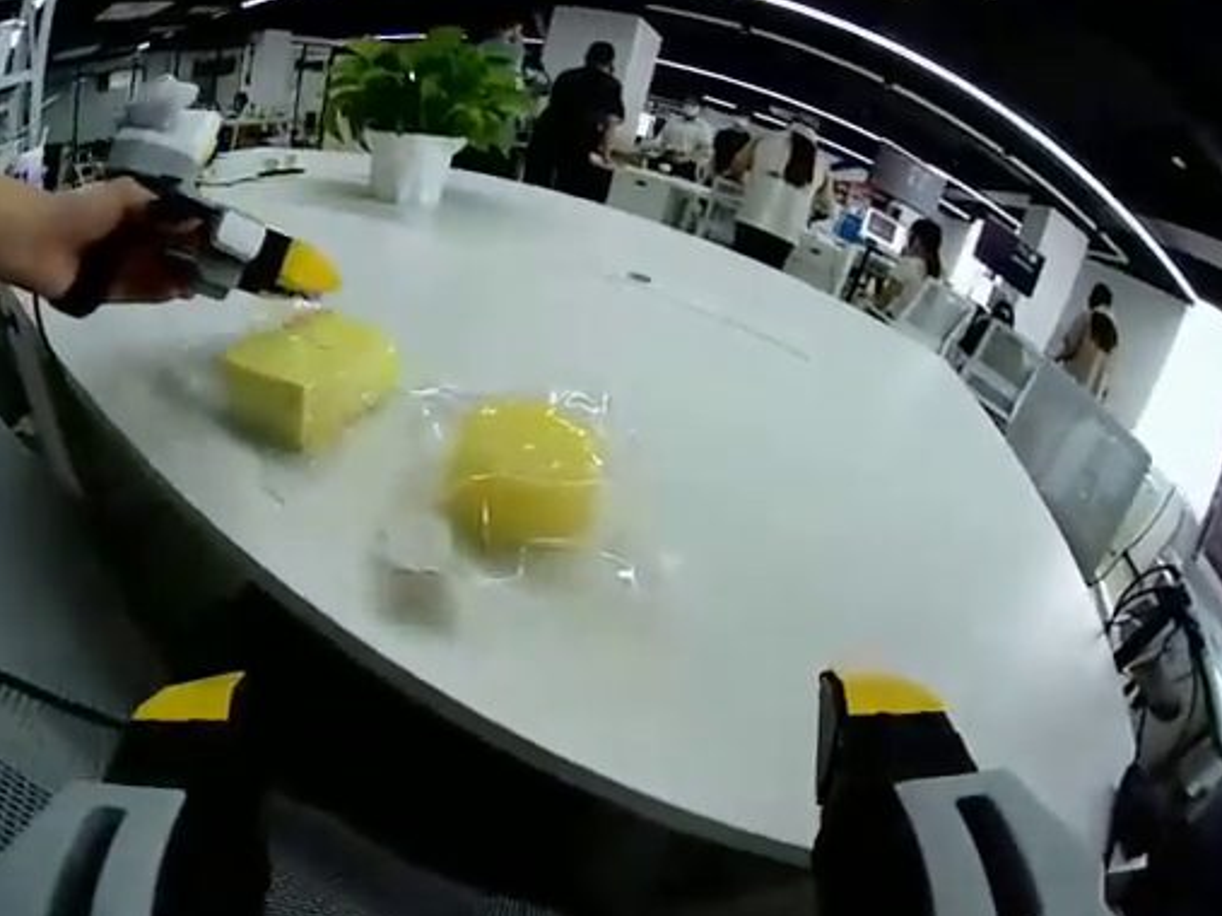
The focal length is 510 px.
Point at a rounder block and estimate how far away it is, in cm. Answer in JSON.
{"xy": [526, 476], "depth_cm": 22.1}
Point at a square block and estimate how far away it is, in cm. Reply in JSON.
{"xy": [309, 379], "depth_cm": 24.3}
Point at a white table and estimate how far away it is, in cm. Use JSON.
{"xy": [825, 492], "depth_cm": 33.2}
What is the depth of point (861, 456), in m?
0.39
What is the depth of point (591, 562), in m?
0.24
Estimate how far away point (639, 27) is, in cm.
395.2
